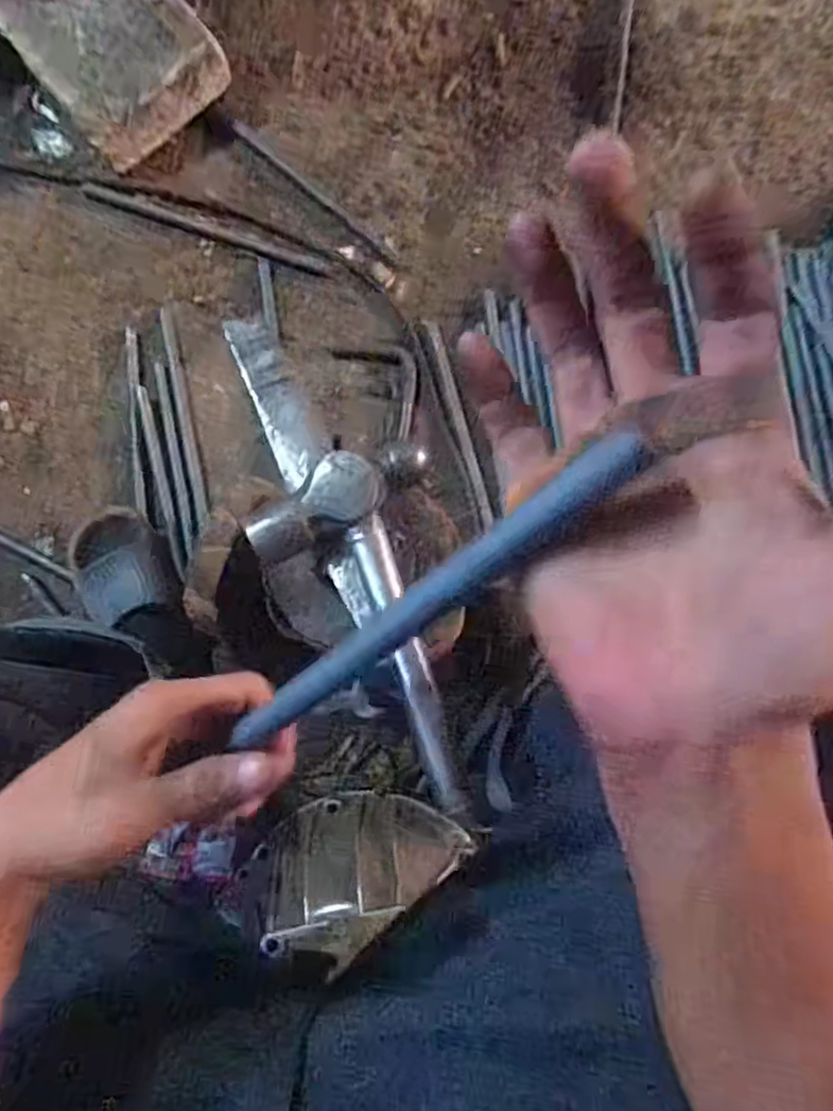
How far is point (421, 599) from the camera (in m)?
0.243
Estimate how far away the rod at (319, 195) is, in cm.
93.5
